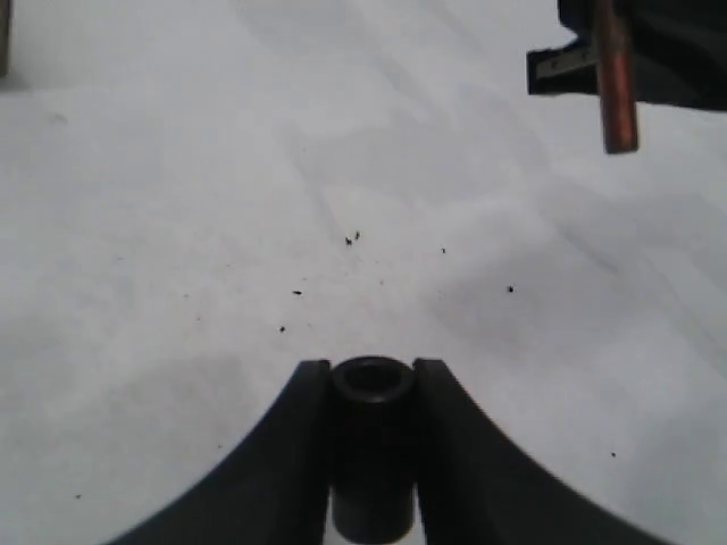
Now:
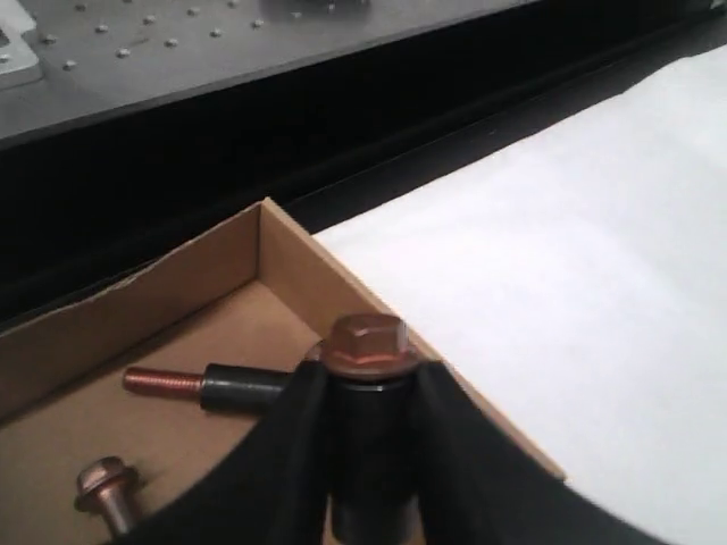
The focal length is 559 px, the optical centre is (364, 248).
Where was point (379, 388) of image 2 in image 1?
moved
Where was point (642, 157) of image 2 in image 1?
out of view
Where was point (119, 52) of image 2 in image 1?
out of view
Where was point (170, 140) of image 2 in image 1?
out of view
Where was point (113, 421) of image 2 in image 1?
out of view
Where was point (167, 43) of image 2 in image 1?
out of view
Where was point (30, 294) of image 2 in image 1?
out of view
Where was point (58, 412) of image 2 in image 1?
out of view
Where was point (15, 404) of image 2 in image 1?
out of view
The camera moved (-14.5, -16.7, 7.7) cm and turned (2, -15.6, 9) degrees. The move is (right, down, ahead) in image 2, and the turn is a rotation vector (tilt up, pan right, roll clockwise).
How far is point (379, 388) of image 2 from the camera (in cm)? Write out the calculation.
Same point in image 1: it moved, so can't triangulate
Estimated depth ≈ 10.0 cm
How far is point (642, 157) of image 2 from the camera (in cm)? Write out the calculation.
Same point in image 1: out of view, so can't triangulate
Estimated depth ≈ 39.0 cm
